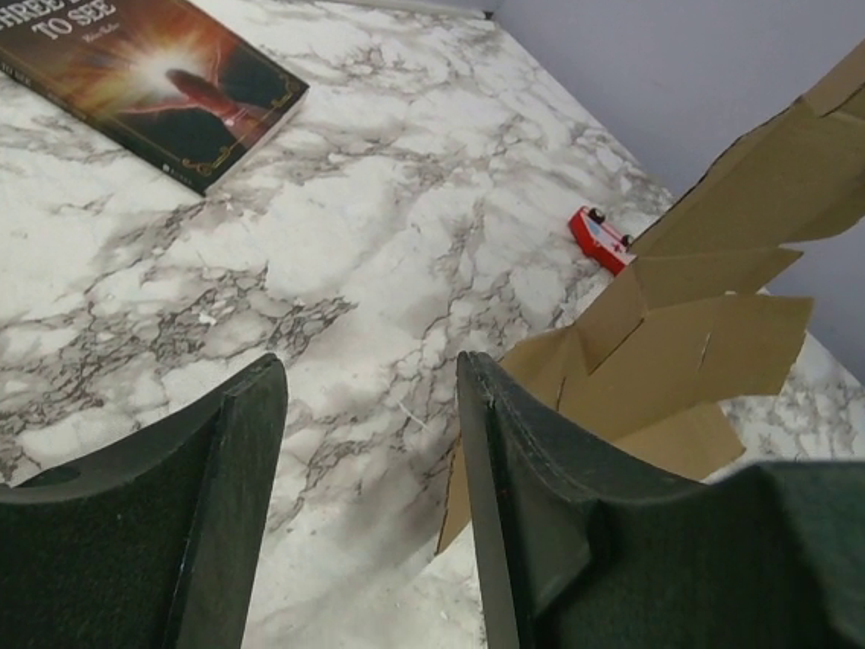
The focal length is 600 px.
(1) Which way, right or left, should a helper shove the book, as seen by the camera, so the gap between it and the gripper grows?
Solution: left
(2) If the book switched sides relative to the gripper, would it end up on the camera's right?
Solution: yes
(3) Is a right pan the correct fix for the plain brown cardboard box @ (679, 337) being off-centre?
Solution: yes
